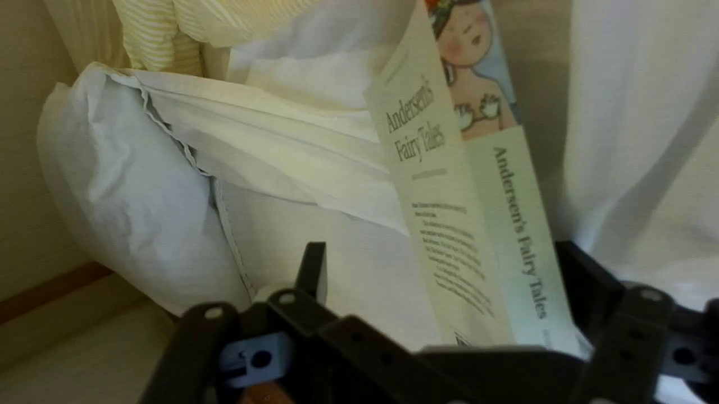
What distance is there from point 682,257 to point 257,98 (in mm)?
298

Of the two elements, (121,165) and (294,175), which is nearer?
(294,175)

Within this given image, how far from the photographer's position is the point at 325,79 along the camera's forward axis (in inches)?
11.58

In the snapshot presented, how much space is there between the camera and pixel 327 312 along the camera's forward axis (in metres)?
0.107

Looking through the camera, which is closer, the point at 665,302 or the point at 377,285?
the point at 665,302

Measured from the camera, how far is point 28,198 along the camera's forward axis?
1.115 m

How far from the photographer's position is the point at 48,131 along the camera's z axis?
31.82 inches

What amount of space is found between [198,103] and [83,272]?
40.92 inches

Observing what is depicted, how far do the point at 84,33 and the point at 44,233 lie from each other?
596 mm

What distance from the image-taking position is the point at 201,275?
634mm

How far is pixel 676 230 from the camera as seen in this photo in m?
0.145

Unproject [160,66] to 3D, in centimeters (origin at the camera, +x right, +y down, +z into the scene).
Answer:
(-22.9, -15.7, 46.8)

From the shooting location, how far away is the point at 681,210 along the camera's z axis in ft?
0.462

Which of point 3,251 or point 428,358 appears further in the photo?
point 3,251

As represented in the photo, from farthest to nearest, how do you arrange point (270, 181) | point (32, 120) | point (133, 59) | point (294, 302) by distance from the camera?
point (32, 120), point (133, 59), point (270, 181), point (294, 302)

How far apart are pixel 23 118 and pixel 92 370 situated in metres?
0.682

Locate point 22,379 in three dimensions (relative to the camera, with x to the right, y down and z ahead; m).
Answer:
(-0.829, 0.427, 1.005)

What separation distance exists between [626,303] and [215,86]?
1.215ft

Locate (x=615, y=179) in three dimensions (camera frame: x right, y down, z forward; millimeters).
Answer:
(90, -9, 147)

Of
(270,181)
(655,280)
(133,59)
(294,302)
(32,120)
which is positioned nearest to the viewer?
(294,302)

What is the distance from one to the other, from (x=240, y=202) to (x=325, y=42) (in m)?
0.334

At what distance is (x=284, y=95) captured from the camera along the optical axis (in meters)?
0.347

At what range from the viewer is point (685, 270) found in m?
0.148
